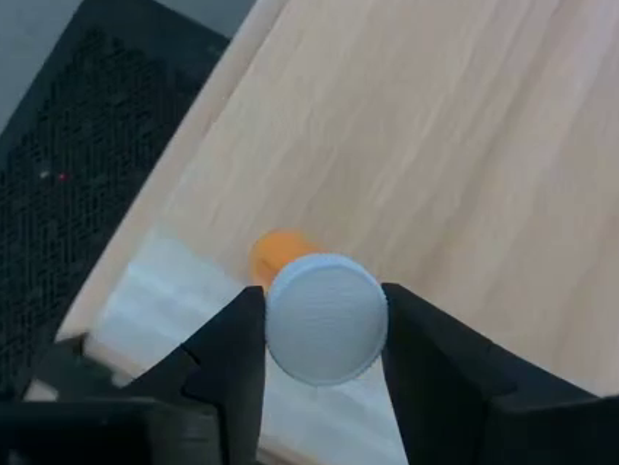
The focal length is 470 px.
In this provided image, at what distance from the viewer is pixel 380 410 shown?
172 mm

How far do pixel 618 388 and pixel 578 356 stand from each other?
19 mm

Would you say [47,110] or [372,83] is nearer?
[372,83]

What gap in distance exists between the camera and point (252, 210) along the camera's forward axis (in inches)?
6.79

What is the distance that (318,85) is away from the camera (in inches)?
7.08

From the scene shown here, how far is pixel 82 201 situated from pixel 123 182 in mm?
58

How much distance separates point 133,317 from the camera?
0.165 metres

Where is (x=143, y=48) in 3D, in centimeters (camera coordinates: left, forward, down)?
(22.0, 60.2, -24.2)

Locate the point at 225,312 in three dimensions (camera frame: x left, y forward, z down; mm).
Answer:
(16, 89, 15)

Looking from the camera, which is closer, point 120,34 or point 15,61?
point 120,34

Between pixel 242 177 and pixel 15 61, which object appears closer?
pixel 242 177

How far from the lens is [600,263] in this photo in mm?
186

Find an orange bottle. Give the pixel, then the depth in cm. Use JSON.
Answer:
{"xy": [308, 306], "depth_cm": 9.8}

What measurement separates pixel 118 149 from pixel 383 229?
506mm

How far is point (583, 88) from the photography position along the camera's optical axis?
0.192 meters

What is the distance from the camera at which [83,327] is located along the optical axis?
16.4 cm

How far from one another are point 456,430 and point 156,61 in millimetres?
629

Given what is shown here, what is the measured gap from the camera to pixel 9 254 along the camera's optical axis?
22.50 inches
